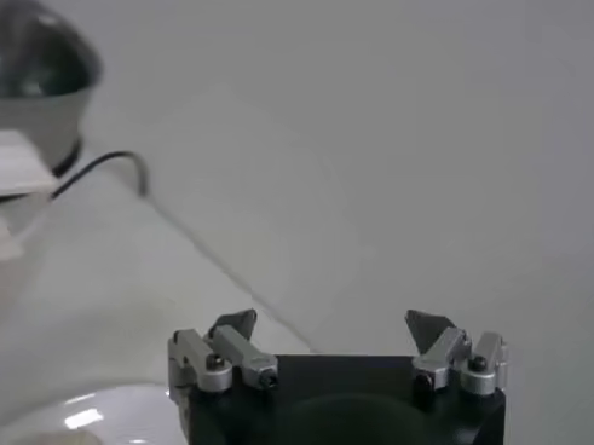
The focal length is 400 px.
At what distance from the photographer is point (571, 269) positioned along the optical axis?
1.163ft

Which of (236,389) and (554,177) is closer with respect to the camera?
(236,389)

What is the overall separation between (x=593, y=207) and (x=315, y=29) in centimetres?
32.2

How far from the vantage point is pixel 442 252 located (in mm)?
420

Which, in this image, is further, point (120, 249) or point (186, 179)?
point (186, 179)

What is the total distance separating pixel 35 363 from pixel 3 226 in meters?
0.140

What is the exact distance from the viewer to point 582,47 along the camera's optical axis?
0.321 meters

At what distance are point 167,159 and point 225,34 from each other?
0.588ft

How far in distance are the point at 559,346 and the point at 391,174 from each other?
23.9cm

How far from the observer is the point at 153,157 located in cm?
55.4

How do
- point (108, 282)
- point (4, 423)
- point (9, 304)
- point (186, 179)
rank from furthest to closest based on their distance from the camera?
point (186, 179), point (108, 282), point (9, 304), point (4, 423)

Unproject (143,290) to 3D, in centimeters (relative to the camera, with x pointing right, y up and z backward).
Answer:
(-16.1, -7.2, -42.2)

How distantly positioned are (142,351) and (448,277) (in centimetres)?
31.8

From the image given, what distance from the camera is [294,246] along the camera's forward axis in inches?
19.58

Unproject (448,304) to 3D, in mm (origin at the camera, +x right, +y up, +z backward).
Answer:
(167, -90, -429)

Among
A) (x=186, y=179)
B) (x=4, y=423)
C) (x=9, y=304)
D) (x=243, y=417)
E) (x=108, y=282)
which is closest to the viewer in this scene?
(x=243, y=417)

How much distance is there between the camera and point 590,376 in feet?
1.190

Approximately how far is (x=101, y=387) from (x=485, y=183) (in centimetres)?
38.2

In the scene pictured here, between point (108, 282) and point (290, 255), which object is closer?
point (108, 282)

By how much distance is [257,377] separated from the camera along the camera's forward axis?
0.142 metres

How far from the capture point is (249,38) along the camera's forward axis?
0.455 m

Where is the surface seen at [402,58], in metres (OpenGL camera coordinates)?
(0.107, 0.166, -0.397)

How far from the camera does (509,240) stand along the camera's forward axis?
38.0 cm
